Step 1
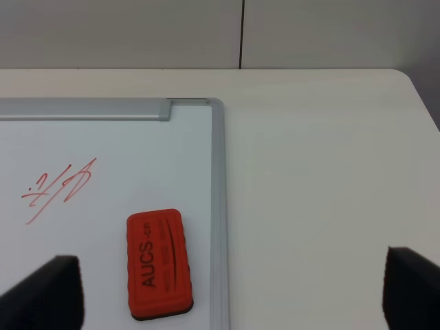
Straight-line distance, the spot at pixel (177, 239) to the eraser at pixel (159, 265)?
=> 32 mm
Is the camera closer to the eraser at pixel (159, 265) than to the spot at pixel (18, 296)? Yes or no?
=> no
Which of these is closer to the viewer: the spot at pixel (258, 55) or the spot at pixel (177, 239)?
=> the spot at pixel (177, 239)
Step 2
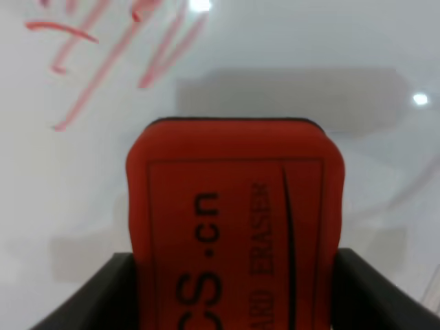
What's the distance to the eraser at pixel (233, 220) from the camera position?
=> 110 mm
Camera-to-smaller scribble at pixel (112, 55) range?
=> 185 mm
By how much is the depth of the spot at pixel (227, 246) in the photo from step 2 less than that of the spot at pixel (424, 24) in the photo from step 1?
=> 484 mm
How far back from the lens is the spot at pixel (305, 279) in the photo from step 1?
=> 404 mm
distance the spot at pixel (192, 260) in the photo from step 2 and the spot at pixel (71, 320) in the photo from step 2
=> 36 mm
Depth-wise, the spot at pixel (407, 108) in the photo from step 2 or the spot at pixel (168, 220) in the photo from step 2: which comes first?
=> the spot at pixel (168, 220) in the photo from step 2
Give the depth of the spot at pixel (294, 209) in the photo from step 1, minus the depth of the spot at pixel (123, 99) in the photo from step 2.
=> 270 mm
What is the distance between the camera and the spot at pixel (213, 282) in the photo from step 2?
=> 112 mm
